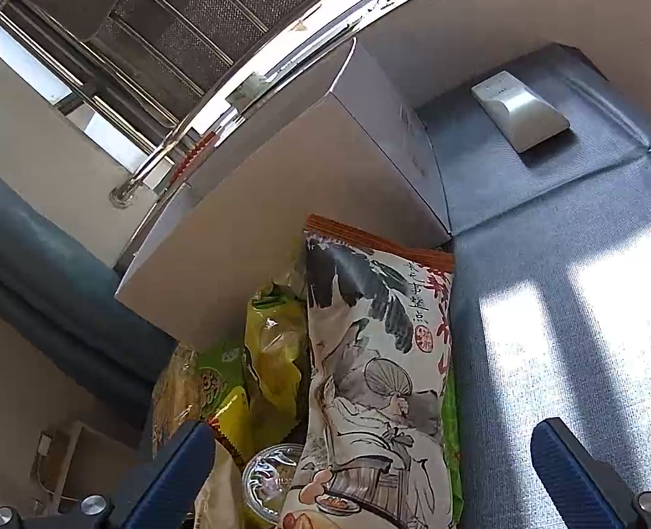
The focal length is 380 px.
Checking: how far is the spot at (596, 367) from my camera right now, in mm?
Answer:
Looks like 121mm.
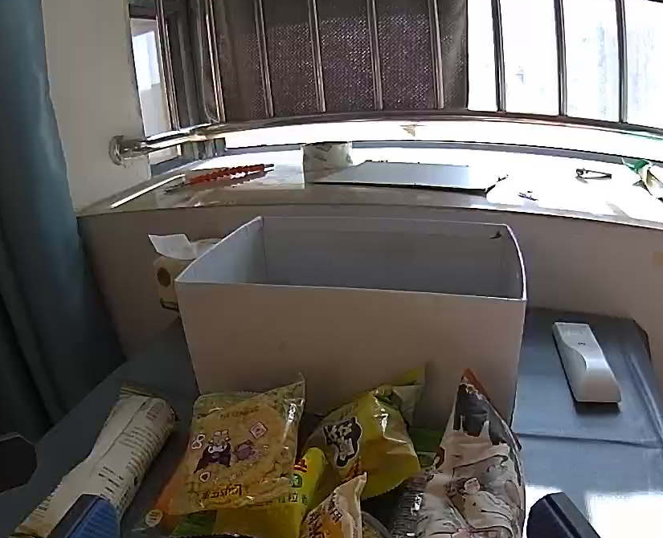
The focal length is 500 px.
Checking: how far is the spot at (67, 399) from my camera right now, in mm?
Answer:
Looks like 772mm.
